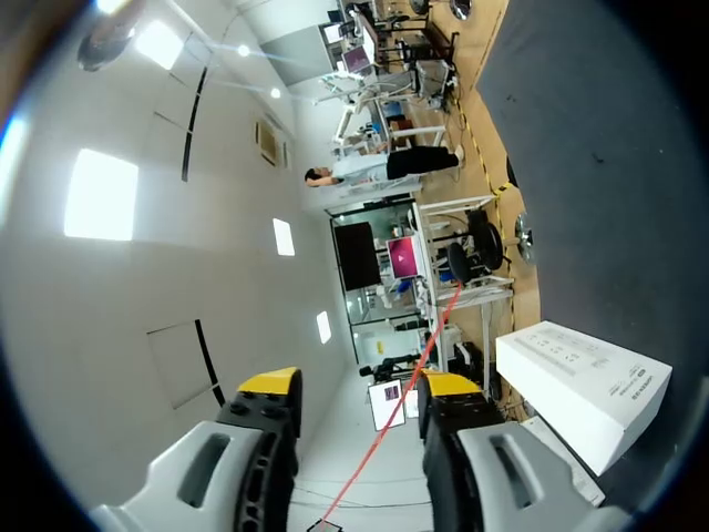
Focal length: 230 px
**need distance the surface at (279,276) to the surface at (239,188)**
1.41m

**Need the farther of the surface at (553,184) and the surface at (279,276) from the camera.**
the surface at (279,276)

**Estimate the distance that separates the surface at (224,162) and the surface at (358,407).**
4.58m

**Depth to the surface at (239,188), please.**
2.54m

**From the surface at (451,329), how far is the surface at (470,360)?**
1.18m

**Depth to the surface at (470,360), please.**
2.65m

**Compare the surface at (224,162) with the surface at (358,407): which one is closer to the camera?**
the surface at (224,162)

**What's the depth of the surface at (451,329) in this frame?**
3.81m

